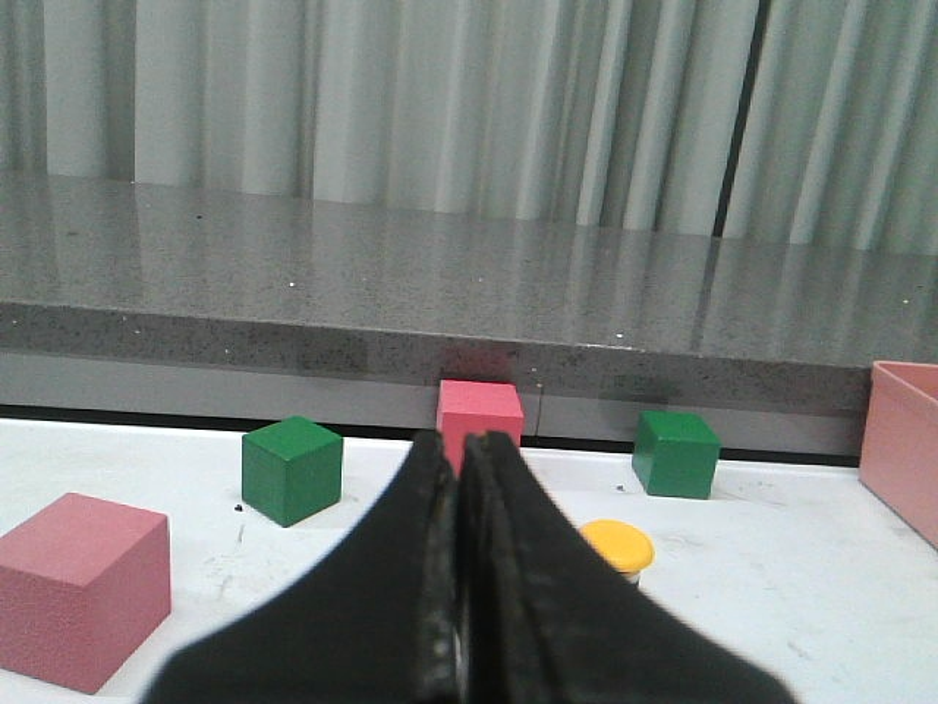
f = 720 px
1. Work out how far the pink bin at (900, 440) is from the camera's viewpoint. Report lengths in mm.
Measured from the camera, the pink bin at (900, 440) is 549 mm away.
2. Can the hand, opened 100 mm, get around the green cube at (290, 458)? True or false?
True
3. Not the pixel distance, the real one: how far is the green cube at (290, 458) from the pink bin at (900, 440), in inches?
The pink bin at (900, 440) lies at a distance from the green cube at (290, 458) of about 18 in.
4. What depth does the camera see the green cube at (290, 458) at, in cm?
From where the picture was taken, the green cube at (290, 458) is about 45 cm away.
